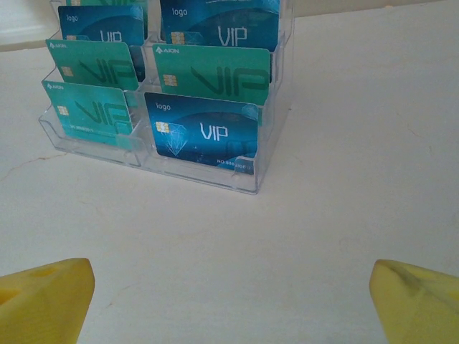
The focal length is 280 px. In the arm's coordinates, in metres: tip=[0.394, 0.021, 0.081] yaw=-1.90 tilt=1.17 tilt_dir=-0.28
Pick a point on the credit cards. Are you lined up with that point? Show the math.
Credit cards: pixel (202, 137)
Spot straight below the gripper: (248, 321)
Gap right in the picture ~ -0.027 m
Gap up in the picture ~ 0.113 m
Picture right, in the arm's axes = (cos(yaw), sin(yaw)) = (cos(-1.90), sin(-1.90)) = (-0.323, -0.946)
Picture up, in the arm's axes = (-sin(yaw), cos(yaw)) = (0.946, -0.323)
Move = gap right * picture right + gap up * picture up = -0.027 * (-0.323, -0.946) + 0.113 * (0.946, -0.323) = (0.116, -0.011) m
Target = tip + move = (0.394, 0.021) + (0.116, -0.011) = (0.510, 0.010) m
Distance to move = sqrt(0.116**2 + (-0.011)**2) = 0.117 m
Lined up (within 0.02 m)? 0.117 >= 0.02, so no
